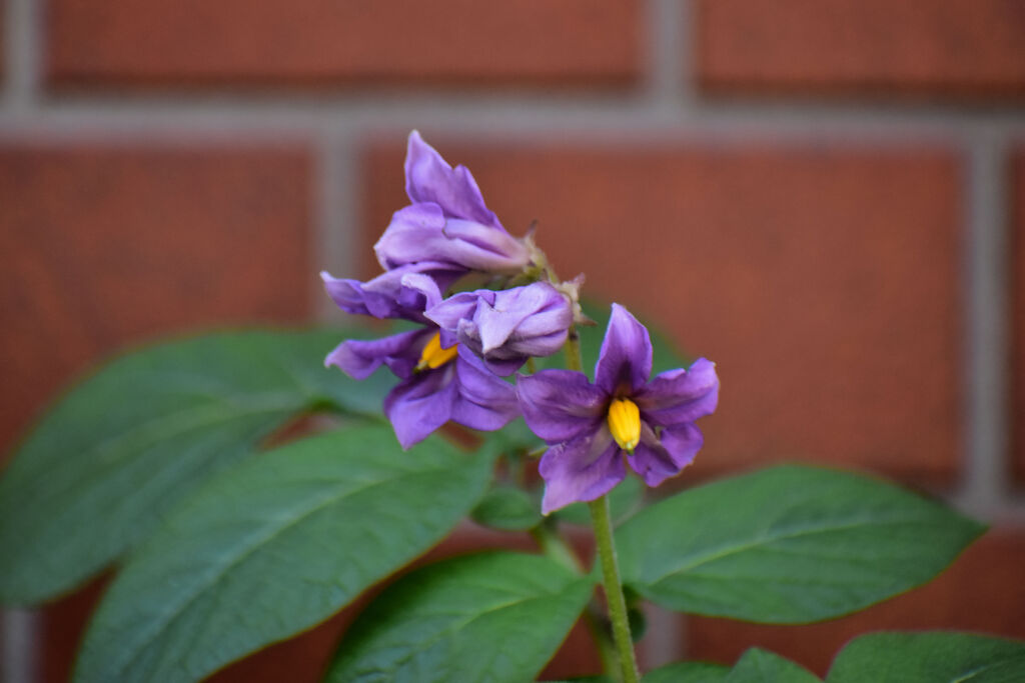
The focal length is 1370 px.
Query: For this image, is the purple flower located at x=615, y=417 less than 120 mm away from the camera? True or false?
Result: false
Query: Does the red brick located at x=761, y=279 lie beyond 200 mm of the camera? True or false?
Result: true
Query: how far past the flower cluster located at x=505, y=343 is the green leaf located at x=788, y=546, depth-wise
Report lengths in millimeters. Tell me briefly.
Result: Estimated 40 mm.
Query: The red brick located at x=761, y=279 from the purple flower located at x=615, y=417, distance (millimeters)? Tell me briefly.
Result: Looks like 201 mm.
